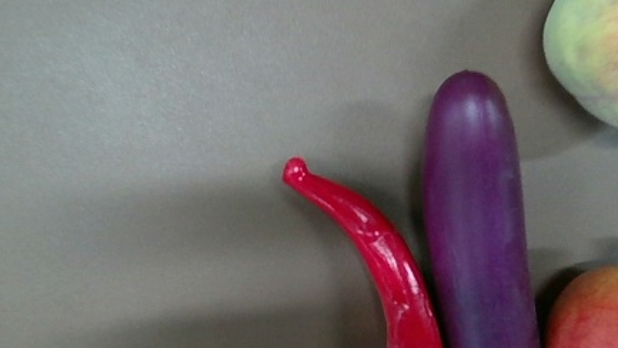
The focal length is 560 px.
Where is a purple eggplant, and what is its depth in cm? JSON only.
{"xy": [471, 171], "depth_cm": 21.3}
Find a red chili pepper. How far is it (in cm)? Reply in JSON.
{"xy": [414, 340], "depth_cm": 23.5}
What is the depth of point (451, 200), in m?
0.219
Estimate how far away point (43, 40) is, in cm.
23.4
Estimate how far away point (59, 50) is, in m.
0.235
